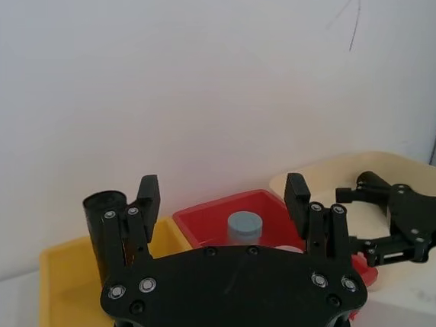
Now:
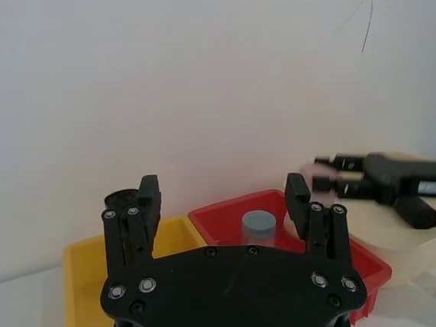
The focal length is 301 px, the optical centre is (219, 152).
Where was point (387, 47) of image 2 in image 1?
[374, 47]
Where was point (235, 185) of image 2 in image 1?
[221, 185]
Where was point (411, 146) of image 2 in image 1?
[396, 146]
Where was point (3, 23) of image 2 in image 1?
out of view
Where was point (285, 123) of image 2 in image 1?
[272, 123]
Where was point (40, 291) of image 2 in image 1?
[13, 298]
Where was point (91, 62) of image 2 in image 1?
[70, 56]
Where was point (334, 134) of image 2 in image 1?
[321, 134]
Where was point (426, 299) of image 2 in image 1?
[411, 300]
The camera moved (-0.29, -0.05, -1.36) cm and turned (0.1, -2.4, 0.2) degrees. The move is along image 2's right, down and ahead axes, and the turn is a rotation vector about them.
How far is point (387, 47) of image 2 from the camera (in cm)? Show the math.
Same point in image 1: (374, 47)
Lens distortion: small
With the camera's turn undone = (374, 47) rotated by (-0.1, 2.4, -0.2) degrees = (390, 45)
Disparity in x = 390 - 387 = 3 px, too small to triangulate
Depth ≈ 62.9 cm
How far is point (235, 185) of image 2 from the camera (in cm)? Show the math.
Same point in image 1: (221, 185)
Lens distortion: small
With the camera's turn undone = (221, 185) rotated by (-0.1, 2.4, -0.2) degrees = (234, 186)
Disparity in x = 234 - 235 = -1 px, too small to triangulate
Depth ≈ 58.2 cm
